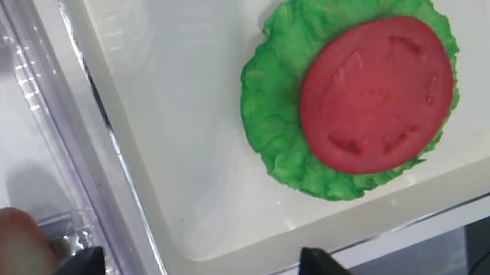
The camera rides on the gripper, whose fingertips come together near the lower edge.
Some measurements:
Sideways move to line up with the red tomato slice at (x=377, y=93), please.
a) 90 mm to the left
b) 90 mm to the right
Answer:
b
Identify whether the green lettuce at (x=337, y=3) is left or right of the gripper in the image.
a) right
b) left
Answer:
a
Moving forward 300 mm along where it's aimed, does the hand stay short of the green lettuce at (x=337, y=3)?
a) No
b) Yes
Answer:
a
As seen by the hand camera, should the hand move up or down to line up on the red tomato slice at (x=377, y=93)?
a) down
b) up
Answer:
b
